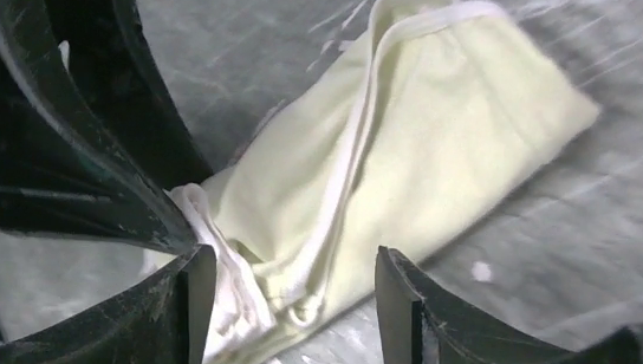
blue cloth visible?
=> No.
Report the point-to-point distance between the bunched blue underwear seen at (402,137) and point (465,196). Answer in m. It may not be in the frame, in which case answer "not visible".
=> not visible
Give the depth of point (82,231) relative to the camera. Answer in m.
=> 0.202 m.
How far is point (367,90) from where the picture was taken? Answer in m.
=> 0.204 m.
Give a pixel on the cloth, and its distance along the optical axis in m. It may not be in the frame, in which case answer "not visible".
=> (420,138), 0.192 m
